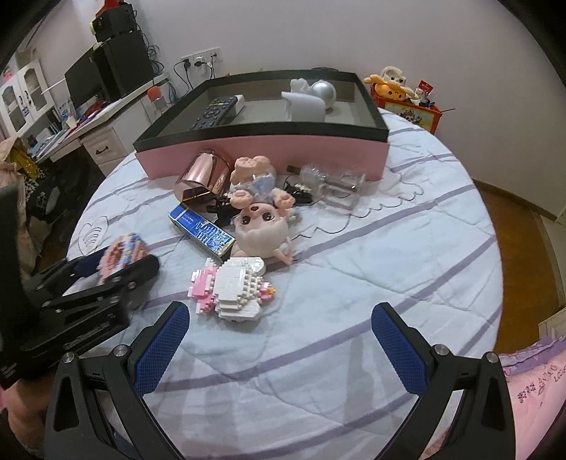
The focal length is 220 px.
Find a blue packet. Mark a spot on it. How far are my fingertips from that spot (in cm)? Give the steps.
Where the fingertips would meet: pixel (280, 302), depth ≈ 12.9 cm
Blue packet: pixel (201, 228), depth ≈ 17.3 cm
Forward = object depth - fingertip depth = 17.3 - 12.9 = 4.4 cm
Right of the fingertips ≈ -6.5 cm
Down from the fingertips ≈ -4.8 cm
Total distance = sqrt(forward^2 + right^2 + down^2) = sqrt(4.4^2 + (-6.5)^2 + (-4.8)^2) = 9.2 cm
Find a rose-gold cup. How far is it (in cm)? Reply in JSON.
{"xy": [203, 174], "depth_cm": 17.9}
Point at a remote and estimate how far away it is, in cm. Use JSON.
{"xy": [214, 111], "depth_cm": 26.1}
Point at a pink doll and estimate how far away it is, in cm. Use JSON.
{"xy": [261, 226], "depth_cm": 14.7}
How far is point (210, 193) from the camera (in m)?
0.18
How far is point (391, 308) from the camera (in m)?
0.10
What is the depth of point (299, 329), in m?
0.13
